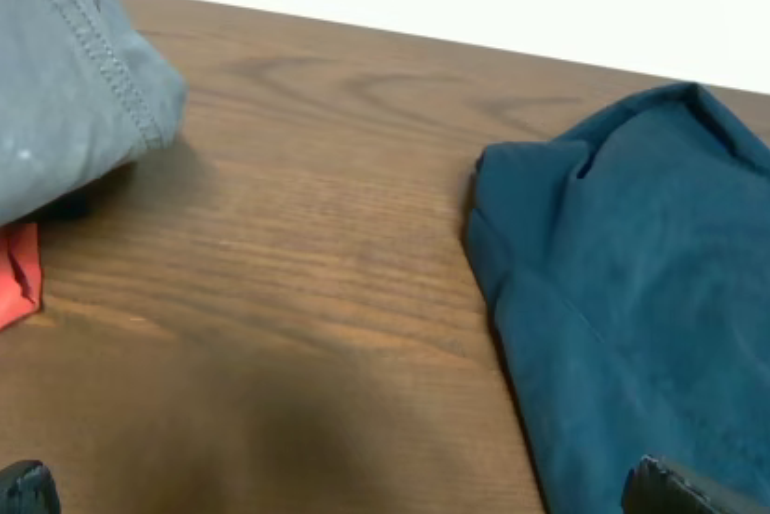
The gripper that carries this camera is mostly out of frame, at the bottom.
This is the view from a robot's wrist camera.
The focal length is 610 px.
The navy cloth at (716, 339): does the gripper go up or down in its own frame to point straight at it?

down

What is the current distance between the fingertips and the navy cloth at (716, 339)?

roughly 33.0 cm

